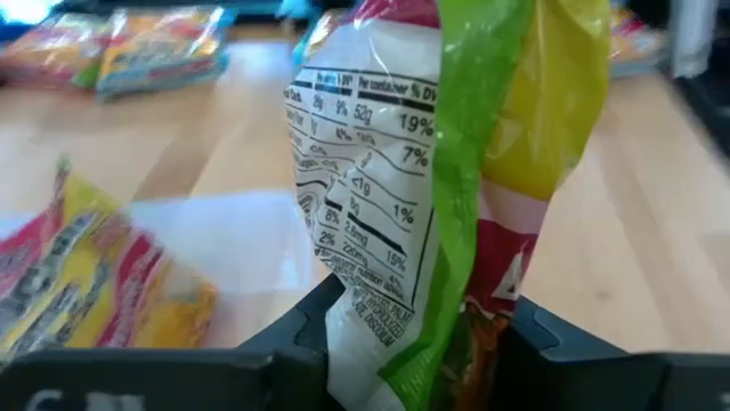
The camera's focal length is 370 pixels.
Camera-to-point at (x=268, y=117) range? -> 14.1 inches
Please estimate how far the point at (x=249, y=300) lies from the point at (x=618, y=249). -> 9.8 inches
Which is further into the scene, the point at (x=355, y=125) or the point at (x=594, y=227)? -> the point at (x=594, y=227)
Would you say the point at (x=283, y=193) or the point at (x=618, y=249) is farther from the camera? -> the point at (x=283, y=193)
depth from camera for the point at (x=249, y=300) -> 9.3 inches
